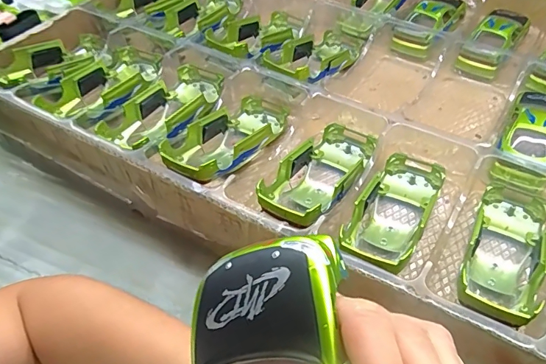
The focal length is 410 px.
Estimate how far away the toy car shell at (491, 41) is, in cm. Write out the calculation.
Opposite edges: (513, 12), (468, 75)
True size ≈ 9.1 cm
Size in pixels = √((513 − 468)² + (75 − 12)²) = 77 px
Distance from the camera = focal length × true size / size in pixels = 410 × 9.1 / 77 = 48.5 cm
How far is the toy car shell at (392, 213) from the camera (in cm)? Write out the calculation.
Opposite edges: (420, 159), (367, 260)
True size ≈ 9.4 cm
Size in pixels = √((420 − 367)² + (260 − 159)²) = 114 px
Distance from the camera = focal length × true size / size in pixels = 410 × 9.4 / 114 = 33.8 cm
